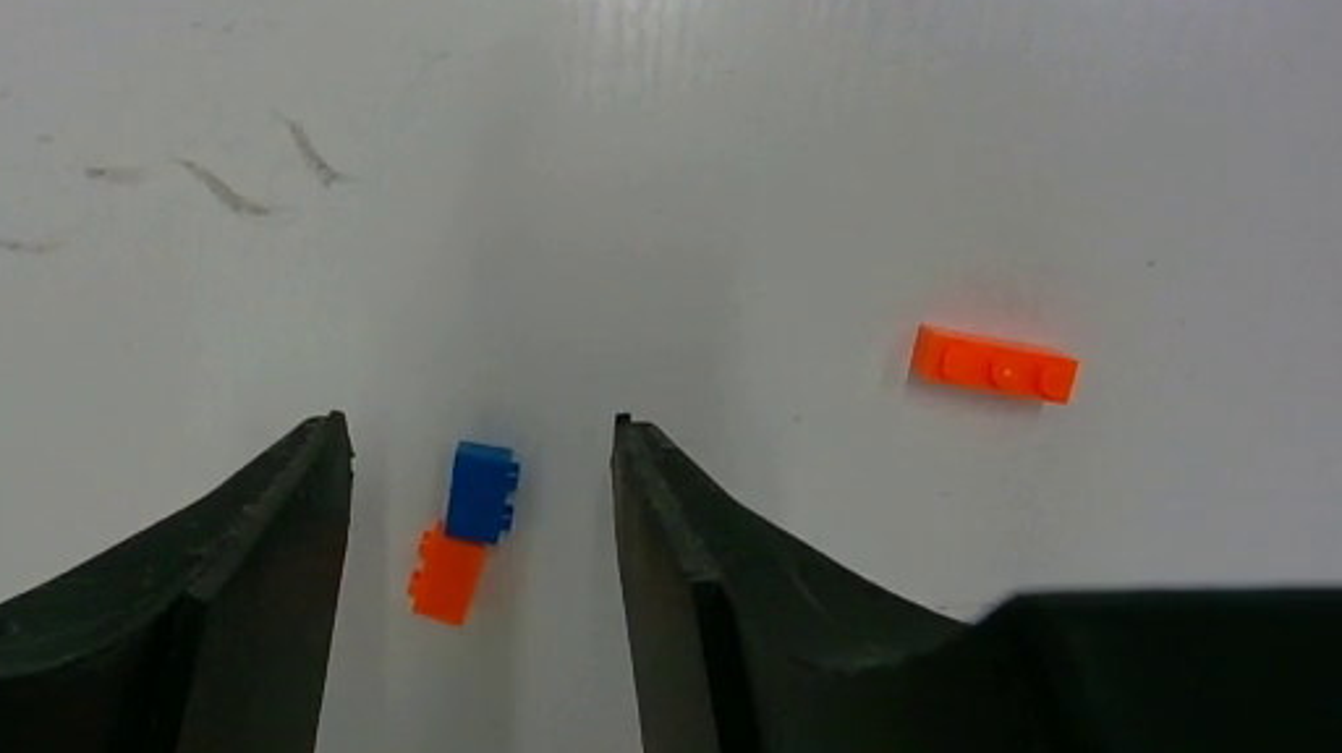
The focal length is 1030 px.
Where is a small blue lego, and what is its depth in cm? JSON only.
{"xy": [482, 471], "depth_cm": 18.0}
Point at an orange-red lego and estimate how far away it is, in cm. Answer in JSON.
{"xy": [977, 362], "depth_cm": 17.0}
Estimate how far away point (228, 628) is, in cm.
9.2
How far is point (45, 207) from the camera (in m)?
0.18
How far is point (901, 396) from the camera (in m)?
0.18
